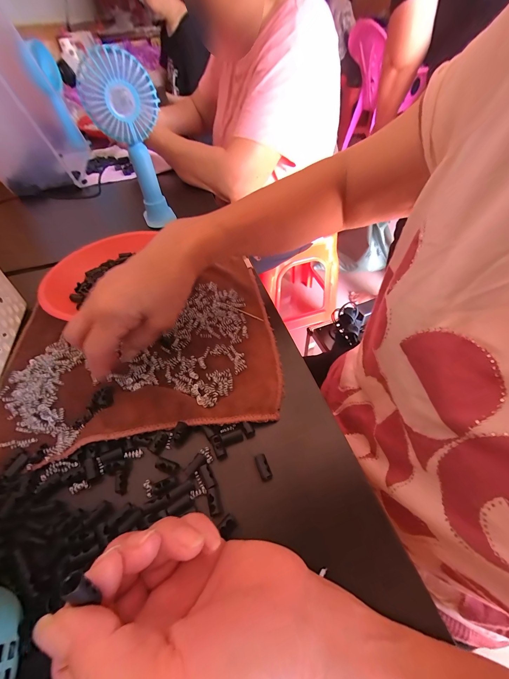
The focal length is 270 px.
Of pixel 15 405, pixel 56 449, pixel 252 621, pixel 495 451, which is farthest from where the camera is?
pixel 15 405

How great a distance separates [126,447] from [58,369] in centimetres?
13.4

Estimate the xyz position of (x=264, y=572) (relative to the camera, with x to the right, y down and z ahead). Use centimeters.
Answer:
(0.5, 12.0, 13.9)

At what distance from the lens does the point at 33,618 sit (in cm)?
16.6

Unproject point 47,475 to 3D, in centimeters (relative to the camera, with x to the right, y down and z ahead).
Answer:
(-17.4, 11.5, 22.7)

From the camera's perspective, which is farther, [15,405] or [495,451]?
[15,405]

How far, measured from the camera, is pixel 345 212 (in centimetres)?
32.3

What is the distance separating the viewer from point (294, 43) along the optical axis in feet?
1.685

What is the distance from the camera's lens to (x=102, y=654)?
0.098 m

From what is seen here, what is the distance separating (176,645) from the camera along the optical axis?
0.336 ft

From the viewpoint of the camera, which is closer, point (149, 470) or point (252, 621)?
point (252, 621)

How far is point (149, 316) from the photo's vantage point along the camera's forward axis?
229mm

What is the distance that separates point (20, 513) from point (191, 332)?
20.8 centimetres

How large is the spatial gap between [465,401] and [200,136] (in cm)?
108.0

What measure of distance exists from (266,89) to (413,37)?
558 mm

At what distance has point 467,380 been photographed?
170 mm

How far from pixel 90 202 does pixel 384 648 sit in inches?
35.90

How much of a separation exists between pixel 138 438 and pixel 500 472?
258 mm

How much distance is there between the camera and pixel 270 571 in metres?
0.140

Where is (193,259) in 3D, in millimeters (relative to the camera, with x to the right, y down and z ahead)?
(-53, -70, 236)

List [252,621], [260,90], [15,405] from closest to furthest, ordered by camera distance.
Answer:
1. [252,621]
2. [15,405]
3. [260,90]

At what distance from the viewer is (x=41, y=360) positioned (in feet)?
0.983

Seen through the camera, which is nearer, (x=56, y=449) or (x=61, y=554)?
(x=61, y=554)
